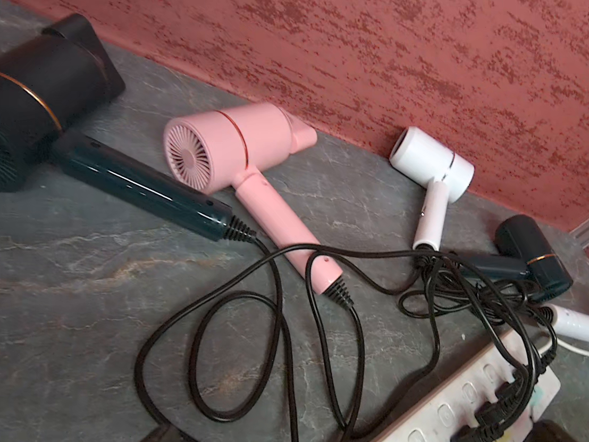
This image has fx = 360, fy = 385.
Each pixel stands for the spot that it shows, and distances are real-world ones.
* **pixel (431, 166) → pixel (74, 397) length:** 0.463 m.
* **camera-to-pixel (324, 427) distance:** 0.275 m.
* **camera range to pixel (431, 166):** 0.506 m.
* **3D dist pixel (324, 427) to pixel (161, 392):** 0.121 m.
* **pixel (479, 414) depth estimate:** 0.292 m.
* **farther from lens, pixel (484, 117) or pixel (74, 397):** Pixel (484, 117).
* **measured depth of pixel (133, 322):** 0.276 m.
